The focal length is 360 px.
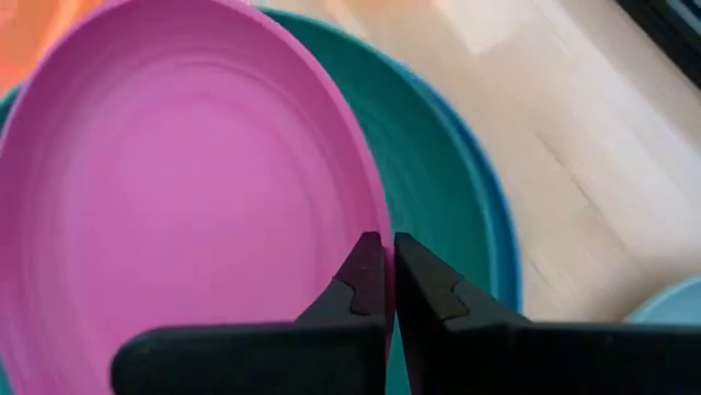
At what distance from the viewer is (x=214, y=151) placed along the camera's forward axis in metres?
0.156

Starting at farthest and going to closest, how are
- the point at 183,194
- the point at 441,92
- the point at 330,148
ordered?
1. the point at 441,92
2. the point at 183,194
3. the point at 330,148

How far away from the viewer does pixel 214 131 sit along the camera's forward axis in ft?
0.508

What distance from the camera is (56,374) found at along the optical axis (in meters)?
0.165

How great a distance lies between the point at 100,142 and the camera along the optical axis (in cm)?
17.4

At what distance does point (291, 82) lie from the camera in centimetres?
13.8

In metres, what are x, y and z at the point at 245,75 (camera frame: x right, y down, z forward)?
(-0.043, -0.050, 0.147)

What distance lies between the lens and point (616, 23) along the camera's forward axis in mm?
223

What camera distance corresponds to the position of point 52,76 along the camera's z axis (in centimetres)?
16.5

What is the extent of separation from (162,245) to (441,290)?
5.56 inches

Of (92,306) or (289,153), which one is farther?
(92,306)

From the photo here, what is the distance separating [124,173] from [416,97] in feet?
0.485

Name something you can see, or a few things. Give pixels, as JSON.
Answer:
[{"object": "blue plate", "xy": [498, 233]}]

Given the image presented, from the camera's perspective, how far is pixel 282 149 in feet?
0.477

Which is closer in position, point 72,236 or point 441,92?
point 72,236

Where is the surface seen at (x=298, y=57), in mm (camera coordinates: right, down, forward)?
(-19, -52, 133)

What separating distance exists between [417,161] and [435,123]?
0.80 inches

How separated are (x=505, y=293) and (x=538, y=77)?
13.4cm
